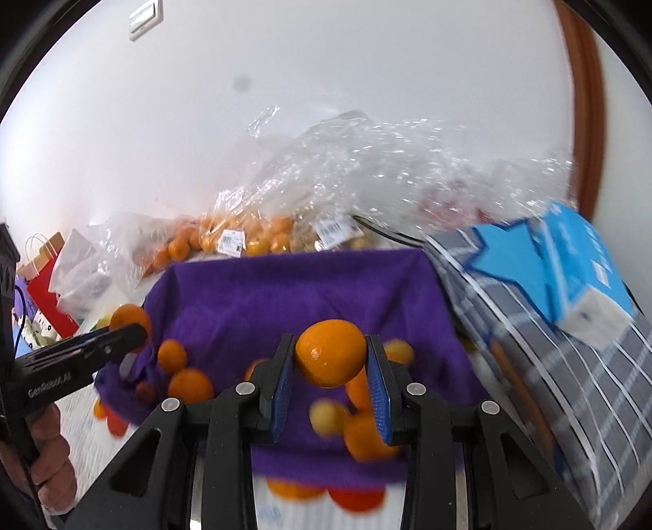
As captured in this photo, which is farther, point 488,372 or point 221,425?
point 488,372

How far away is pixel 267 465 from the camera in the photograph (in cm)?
11.5

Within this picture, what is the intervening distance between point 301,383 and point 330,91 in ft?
1.263

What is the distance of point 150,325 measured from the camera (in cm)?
16.4

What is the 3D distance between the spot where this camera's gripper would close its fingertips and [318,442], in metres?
0.080

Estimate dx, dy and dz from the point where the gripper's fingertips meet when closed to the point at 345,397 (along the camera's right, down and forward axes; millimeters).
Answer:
(10, 53, 42)

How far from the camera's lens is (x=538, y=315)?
0.526ft

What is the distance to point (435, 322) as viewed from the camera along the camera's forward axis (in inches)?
7.22

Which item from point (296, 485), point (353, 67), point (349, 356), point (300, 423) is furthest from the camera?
point (353, 67)

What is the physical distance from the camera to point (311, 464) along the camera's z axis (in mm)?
113

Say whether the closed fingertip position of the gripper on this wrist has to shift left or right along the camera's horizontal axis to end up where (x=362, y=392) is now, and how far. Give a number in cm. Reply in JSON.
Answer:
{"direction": "right", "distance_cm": 1.9}

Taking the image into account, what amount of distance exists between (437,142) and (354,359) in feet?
1.151

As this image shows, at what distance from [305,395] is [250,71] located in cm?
44.4

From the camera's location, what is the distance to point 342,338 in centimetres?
10.8

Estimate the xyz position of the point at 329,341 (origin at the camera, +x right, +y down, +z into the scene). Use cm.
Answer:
(-0.1, 2.8, 10.6)

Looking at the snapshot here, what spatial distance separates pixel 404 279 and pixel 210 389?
202mm

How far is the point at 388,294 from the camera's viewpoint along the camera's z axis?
0.233 metres

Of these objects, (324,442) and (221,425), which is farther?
(324,442)

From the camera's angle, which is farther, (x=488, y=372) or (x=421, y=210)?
(x=421, y=210)

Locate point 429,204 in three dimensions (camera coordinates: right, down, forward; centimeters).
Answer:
(13.5, -10.1, 31.7)

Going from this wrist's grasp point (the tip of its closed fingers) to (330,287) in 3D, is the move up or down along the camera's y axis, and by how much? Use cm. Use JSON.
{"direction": "up", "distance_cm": 2.6}

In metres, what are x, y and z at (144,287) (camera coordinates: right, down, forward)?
(-0.314, 0.016, 0.337)

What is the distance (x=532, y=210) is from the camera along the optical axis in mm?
280

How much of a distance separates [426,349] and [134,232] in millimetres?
419

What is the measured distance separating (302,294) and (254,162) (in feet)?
0.811

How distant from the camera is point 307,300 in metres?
0.260

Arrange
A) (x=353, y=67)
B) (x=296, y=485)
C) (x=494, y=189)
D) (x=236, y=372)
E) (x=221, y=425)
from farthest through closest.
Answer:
(x=494, y=189)
(x=353, y=67)
(x=236, y=372)
(x=296, y=485)
(x=221, y=425)
